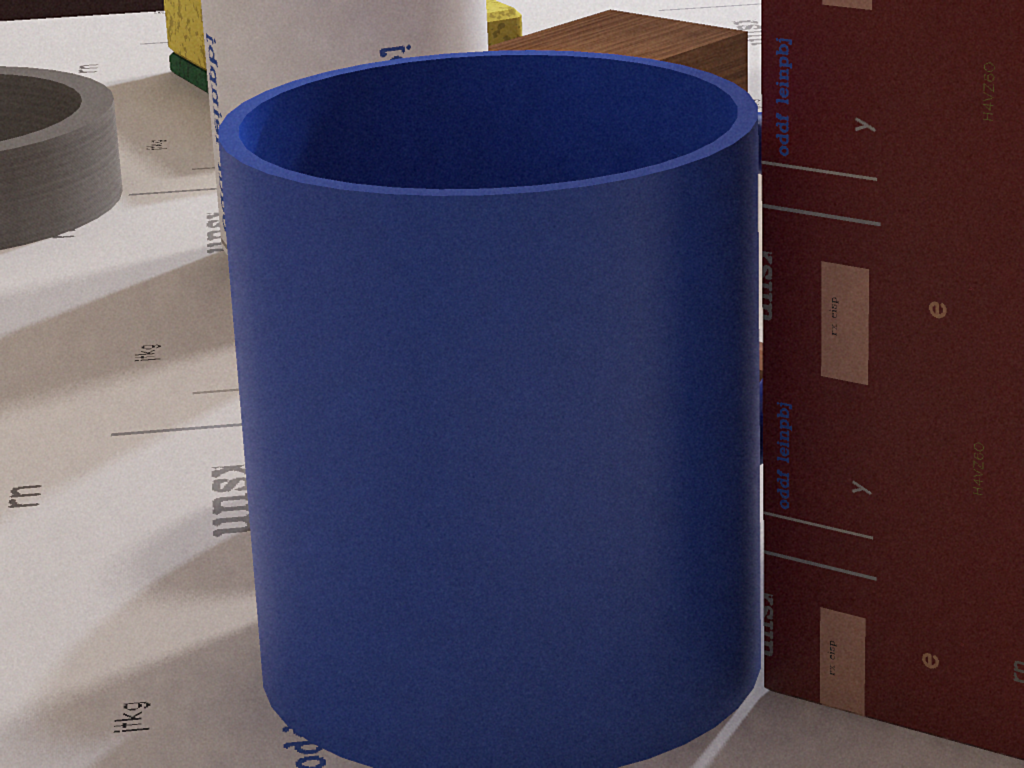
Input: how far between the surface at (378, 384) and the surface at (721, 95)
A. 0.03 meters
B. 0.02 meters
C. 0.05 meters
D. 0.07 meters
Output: D
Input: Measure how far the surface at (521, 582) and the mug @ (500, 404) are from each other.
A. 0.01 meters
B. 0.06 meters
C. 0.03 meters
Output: C
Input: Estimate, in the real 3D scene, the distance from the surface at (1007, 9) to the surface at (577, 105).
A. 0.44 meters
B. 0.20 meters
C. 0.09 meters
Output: C
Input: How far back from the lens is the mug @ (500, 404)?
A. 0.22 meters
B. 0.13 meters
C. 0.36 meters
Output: C
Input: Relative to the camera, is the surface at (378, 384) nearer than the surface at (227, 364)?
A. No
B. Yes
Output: B
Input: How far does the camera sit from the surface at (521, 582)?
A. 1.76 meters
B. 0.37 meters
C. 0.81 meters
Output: B
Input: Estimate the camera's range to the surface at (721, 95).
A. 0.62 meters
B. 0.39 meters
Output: B
